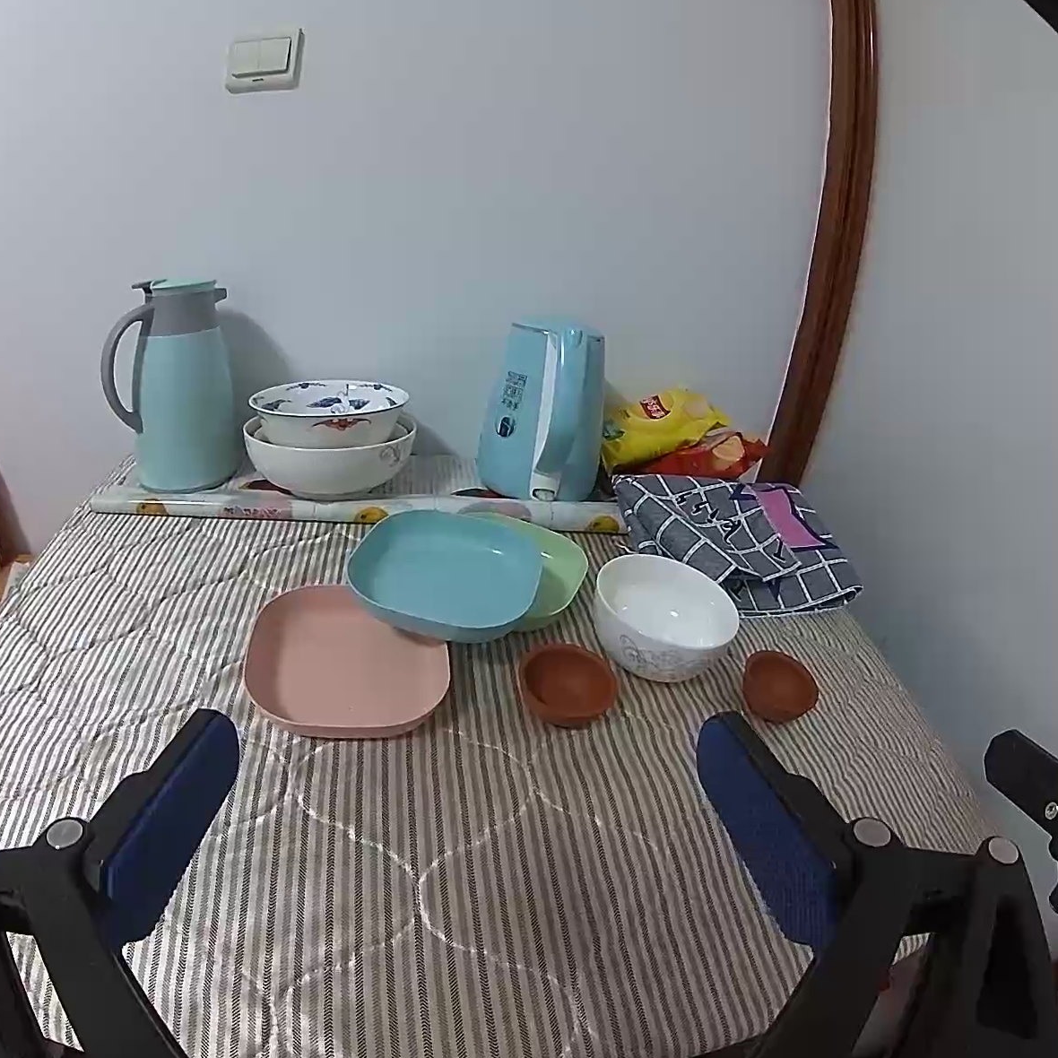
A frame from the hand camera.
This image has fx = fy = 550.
For a robot that picked up the white bowl near [664, 620], which way would it carry it to reach the blue plate near [440, 576], left or right in the frame?

left

With the gripper fingers opening to 6 cm, is the blue kettle near [540, 442] too wide to fit between them? True or false?

True.

Which way, up or down in the image, would the white bowl near [664, 620] have to slide to end up at the blue kettle near [540, 442]?

up

In the camera's frame, what displacement brings the blue plate near [440, 576] to where the blue kettle near [540, 442] is? Give left/right, up/down and forward/back. Answer in centimeters.

9.7 right, then 13.6 up, then 12.9 forward

